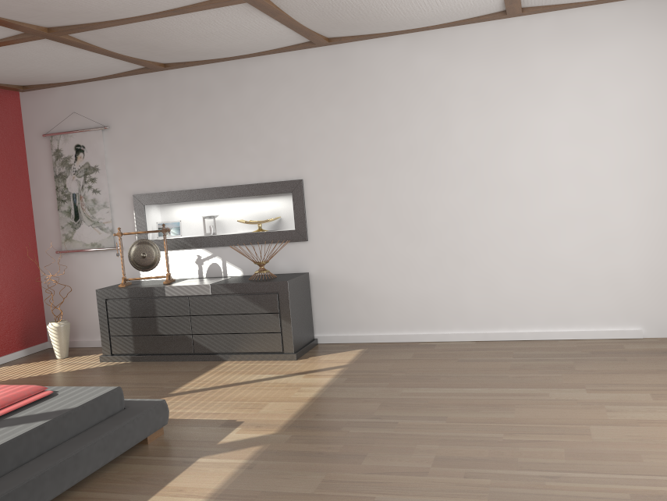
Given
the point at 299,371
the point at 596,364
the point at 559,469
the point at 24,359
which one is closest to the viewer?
the point at 559,469

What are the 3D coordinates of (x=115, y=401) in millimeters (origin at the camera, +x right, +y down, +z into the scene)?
(-1129, 780, 3563)

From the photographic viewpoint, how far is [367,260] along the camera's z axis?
5591mm

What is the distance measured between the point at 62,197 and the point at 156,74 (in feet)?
4.79

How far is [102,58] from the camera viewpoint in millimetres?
5066

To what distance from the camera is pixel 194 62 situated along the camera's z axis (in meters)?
5.53

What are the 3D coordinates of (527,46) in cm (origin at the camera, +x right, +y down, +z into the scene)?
(142, -150, 509)

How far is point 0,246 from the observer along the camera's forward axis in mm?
6054

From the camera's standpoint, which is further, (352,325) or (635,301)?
(352,325)

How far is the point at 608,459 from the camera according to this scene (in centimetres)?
296

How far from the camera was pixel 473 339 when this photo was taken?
17.7ft

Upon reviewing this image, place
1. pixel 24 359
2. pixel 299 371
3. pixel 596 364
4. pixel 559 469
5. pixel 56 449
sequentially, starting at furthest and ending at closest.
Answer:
pixel 24 359 → pixel 299 371 → pixel 596 364 → pixel 56 449 → pixel 559 469

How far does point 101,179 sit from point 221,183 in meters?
1.18

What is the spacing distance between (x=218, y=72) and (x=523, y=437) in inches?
155

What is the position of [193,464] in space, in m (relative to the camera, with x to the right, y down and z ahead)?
(-0.67, 1.02, 3.27)

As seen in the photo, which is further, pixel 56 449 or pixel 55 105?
pixel 55 105

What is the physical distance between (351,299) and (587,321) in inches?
71.5

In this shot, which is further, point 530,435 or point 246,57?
point 246,57

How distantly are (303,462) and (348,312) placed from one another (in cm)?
255

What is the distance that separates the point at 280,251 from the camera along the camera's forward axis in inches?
228

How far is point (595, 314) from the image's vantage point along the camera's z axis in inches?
202

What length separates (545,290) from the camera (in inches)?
206

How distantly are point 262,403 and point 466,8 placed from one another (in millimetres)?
2830
